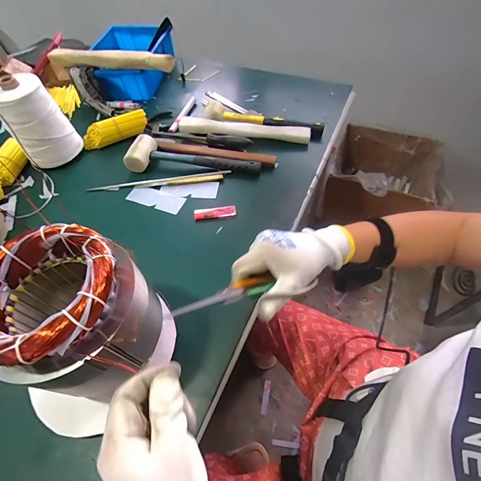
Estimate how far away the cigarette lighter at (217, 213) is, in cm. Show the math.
Endpoints: (193, 216), (236, 211)
Real size ≈ 8.2 cm
Apparent size = √((236 − 193)² + (216 − 211)²) = 43 px
Focal length ≈ 280 px
Distance = focal length × real size / apparent size = 280 × 8.2 / 43 = 53.4 cm
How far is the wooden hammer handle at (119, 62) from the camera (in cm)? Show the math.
Endpoints: (47, 56), (175, 63)
Real size ≈ 32.0 cm
Apparent size = √((175 − 47)² + (63 − 56)²) = 128 px
Distance = focal length × real size / apparent size = 280 × 32.0 / 128 = 70.0 cm
